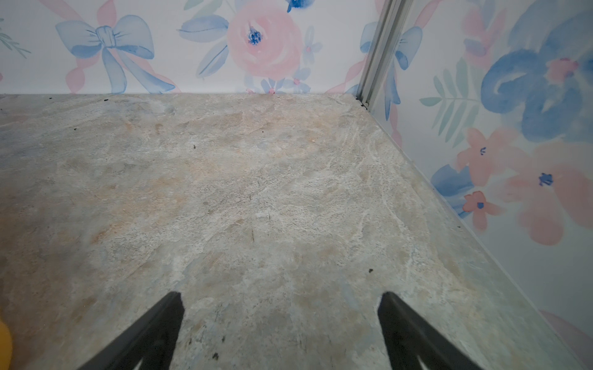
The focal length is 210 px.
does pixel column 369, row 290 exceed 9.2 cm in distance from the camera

Yes.

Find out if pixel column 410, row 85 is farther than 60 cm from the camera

No.

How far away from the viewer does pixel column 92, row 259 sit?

Roughly 18.9 cm.

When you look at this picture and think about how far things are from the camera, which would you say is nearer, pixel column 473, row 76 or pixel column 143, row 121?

Pixel column 473, row 76.

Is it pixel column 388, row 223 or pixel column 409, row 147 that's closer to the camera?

Pixel column 388, row 223.

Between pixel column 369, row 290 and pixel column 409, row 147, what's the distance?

Roughly 27.7 cm.

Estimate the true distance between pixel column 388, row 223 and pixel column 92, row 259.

Roughly 30.3 cm.

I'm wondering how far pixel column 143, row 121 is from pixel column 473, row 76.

Roughly 48.1 cm.

